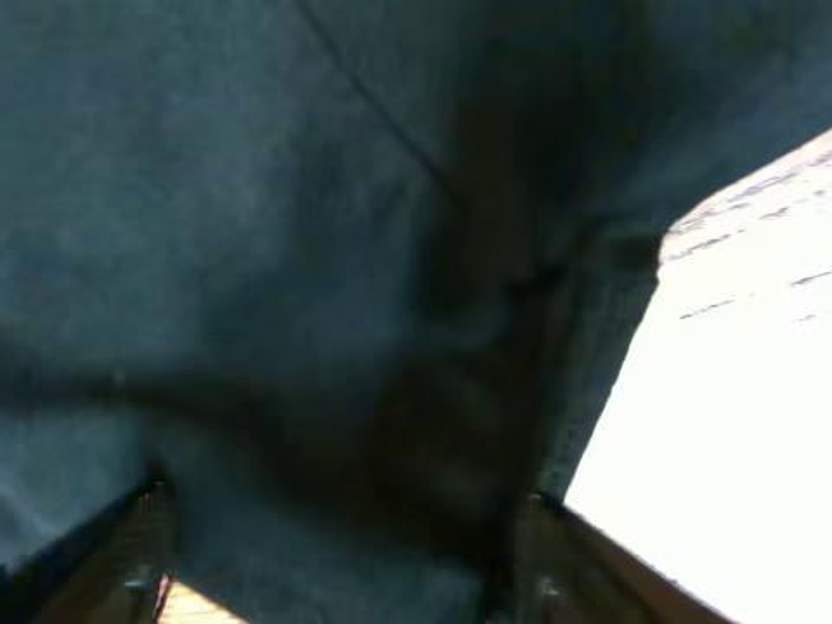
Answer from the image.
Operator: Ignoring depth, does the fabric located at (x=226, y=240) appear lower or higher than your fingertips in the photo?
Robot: higher
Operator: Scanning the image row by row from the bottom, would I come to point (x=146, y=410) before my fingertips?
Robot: no
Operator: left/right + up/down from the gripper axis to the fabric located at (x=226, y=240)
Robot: 0.026 m left, 0.033 m up
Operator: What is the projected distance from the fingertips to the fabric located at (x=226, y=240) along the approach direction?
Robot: around 0.045 m
